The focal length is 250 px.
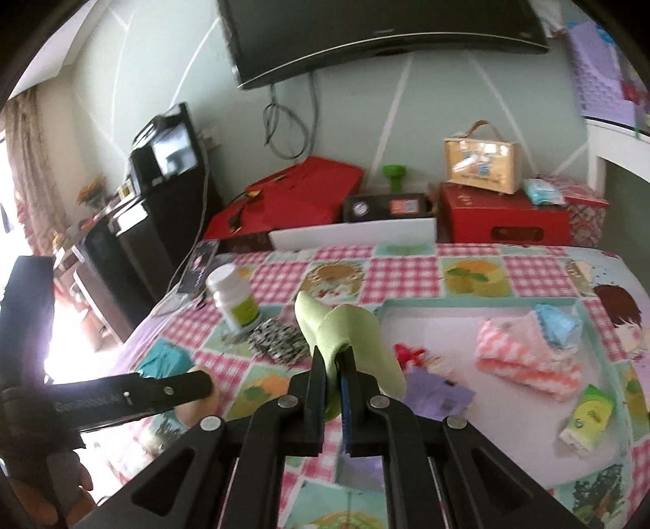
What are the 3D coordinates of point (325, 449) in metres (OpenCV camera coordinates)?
(-0.004, 0.158, 0.205)

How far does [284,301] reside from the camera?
0.42m

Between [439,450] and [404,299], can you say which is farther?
[404,299]

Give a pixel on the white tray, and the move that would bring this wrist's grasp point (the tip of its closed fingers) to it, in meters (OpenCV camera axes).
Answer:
[430,325], offset (0.127, 0.013, 0.169)

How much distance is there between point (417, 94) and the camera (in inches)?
21.26

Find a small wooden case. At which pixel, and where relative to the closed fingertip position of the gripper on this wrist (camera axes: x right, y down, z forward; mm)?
(481, 164), offset (387, -349, 367)

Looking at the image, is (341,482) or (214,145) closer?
(341,482)

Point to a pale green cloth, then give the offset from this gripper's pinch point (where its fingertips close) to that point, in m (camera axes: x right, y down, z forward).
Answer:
[345,337], offset (0.007, -0.012, -0.014)

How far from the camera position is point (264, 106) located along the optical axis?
0.69 m

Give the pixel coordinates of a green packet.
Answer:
[588,419]

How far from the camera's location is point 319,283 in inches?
17.36

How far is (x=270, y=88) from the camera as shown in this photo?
636 millimetres

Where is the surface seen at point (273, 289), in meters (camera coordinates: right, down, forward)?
(-0.106, 0.004, 0.462)

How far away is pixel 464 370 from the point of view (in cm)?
23.1

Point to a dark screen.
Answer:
[386,36]

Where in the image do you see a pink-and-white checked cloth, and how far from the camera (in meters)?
(524, 354), 0.173 meters

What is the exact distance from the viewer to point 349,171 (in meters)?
0.69

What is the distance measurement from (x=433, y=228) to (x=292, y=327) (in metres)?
0.36

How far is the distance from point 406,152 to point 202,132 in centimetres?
79.9

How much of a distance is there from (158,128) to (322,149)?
623 mm

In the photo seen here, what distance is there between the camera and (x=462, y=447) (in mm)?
53

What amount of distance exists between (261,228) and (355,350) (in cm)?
60.1

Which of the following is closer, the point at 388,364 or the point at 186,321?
the point at 388,364
